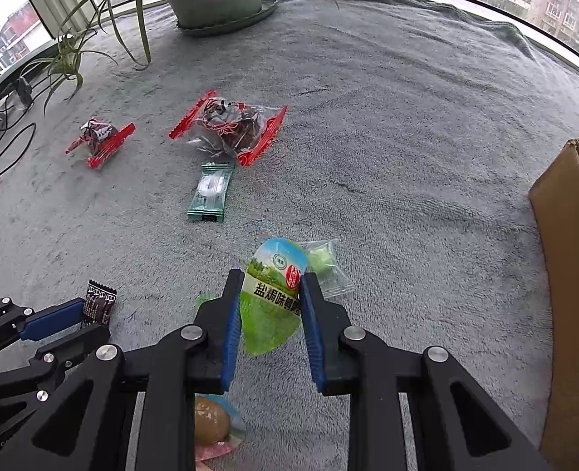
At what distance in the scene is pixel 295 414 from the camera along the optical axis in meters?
0.128

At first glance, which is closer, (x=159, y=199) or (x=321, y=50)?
(x=159, y=199)

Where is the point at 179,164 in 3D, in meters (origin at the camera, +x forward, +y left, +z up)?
(0.201, 0.086, 0.054)

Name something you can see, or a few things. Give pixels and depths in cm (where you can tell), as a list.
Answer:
- black packet [100,298]: 15.5 cm
- open cardboard box [562,284]

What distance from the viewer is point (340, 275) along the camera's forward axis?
15.6cm

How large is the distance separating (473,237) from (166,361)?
0.178 m

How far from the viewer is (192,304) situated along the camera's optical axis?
0.517 feet

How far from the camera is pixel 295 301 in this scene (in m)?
0.115

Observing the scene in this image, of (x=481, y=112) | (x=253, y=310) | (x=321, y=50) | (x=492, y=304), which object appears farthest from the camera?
(x=321, y=50)

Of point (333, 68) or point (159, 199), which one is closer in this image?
point (159, 199)

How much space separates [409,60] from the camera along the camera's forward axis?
8.92 inches

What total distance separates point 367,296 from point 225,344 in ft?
0.309

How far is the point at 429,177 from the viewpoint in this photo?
0.173 metres

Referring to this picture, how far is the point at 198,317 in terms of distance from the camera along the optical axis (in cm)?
8.8

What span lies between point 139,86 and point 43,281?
9.51 inches

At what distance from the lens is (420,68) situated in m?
0.220

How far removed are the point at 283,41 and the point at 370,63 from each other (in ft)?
0.344

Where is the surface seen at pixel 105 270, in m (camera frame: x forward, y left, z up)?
(0.172, 0.133, -0.029)
